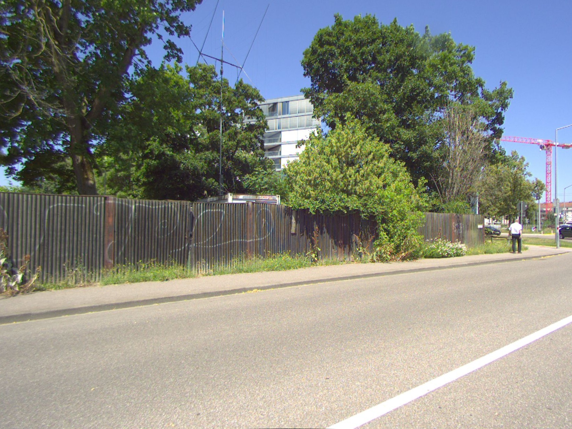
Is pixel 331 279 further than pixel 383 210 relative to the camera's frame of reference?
No

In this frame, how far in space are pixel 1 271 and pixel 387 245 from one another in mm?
12092

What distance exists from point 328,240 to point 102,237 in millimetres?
7521

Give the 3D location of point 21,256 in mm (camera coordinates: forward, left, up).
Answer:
(7312, 5399, -837)

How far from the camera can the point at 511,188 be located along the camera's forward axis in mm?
35548

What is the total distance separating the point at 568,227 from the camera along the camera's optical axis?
38.5 meters

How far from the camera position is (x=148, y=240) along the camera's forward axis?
9275 millimetres

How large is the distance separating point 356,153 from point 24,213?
44.7ft

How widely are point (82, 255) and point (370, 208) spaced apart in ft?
32.9

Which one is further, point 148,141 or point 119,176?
point 119,176

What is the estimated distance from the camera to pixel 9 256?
7.67 metres

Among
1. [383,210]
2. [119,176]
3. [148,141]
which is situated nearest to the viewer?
[383,210]

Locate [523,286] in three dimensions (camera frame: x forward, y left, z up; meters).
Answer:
(8.40, -5.76, -1.68)

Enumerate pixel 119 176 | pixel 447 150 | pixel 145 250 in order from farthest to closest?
pixel 119 176 → pixel 447 150 → pixel 145 250

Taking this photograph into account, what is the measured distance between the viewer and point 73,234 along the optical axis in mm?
8387

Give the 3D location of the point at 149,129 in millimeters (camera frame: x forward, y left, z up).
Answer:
(16412, 6265, 3743)

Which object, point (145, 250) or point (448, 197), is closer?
point (145, 250)

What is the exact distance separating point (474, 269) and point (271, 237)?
6910mm

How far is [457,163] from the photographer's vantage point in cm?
2046

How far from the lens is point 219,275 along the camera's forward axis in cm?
950

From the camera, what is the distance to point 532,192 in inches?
1338

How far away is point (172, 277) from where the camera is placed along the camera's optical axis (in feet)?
29.7

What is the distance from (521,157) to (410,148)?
21.9 metres
